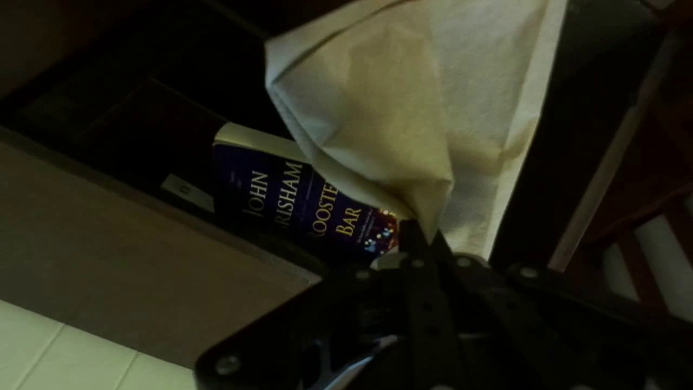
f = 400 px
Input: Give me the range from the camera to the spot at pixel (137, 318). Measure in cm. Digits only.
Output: 38.7
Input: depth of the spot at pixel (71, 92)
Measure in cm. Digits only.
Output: 30.2
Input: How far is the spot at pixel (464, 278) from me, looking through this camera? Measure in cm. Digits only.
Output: 12.0
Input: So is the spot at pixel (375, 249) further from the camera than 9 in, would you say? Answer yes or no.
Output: Yes
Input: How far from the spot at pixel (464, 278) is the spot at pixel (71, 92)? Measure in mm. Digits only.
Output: 323
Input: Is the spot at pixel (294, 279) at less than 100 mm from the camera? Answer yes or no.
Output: No
